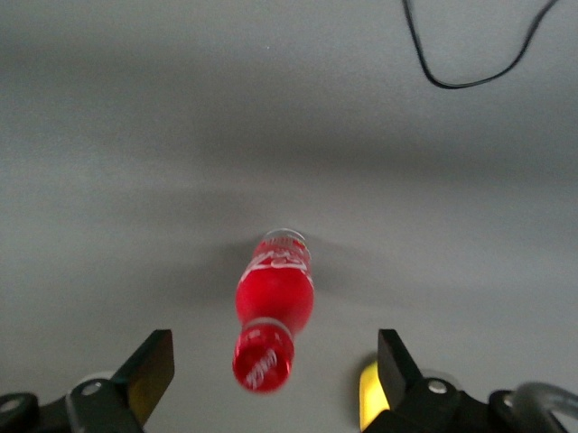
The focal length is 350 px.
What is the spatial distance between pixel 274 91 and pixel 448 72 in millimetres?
156

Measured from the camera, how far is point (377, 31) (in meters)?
0.30

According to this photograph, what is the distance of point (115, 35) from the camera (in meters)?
0.31

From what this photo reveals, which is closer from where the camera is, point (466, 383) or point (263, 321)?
point (263, 321)

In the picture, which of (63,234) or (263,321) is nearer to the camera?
(263,321)

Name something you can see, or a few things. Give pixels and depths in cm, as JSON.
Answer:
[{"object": "bottle", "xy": [275, 293], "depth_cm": 20.1}]

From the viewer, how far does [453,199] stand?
32.5 cm

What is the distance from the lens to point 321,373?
0.36 meters

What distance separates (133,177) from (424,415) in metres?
0.32

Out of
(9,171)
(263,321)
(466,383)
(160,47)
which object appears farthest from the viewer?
(466,383)

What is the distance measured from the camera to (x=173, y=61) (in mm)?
309

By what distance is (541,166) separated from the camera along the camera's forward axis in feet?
1.04

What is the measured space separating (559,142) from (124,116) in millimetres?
399

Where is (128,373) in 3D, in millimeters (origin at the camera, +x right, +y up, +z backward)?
(-51, -49, -108)

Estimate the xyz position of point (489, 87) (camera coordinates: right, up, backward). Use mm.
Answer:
(175, 115, -308)

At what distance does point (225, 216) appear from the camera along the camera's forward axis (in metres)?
0.33

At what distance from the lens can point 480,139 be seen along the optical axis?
315 millimetres

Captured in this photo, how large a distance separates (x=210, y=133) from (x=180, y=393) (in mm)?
272
